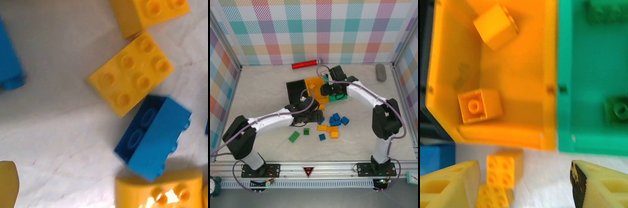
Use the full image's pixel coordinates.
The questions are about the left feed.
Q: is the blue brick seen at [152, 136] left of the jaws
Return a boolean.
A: false
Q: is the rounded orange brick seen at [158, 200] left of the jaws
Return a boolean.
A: false
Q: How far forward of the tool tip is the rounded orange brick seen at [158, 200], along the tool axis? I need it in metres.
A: 0.039
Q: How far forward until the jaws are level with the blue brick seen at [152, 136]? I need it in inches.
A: 1.8
